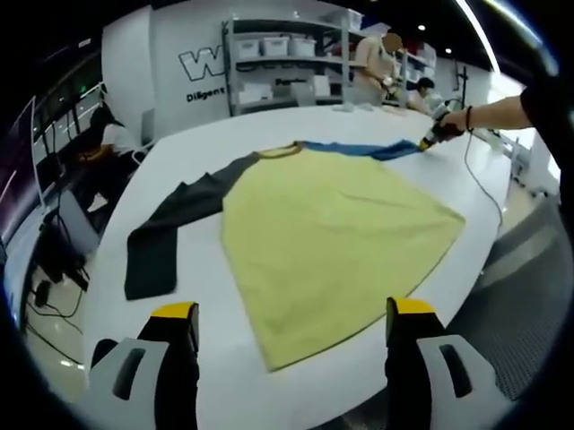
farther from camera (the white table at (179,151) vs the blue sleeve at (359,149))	the white table
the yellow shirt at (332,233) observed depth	245 mm
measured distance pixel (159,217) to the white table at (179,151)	405 mm
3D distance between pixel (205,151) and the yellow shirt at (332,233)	473 mm
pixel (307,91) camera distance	1918 mm
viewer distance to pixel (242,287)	191 mm
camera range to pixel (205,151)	523 mm
